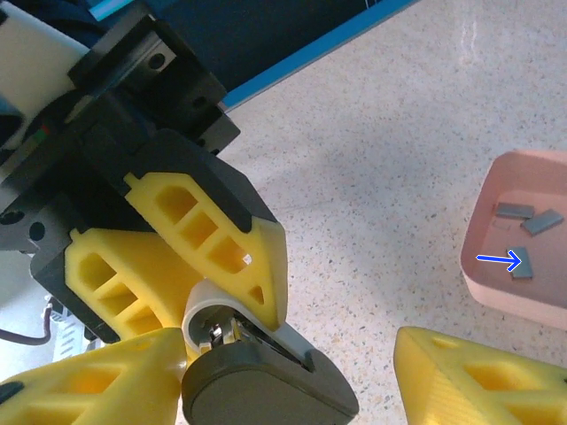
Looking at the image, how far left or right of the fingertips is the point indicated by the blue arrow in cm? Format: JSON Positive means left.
{"left_cm": -17.7}
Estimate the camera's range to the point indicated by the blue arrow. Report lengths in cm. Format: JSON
{"result_cm": 26.2}
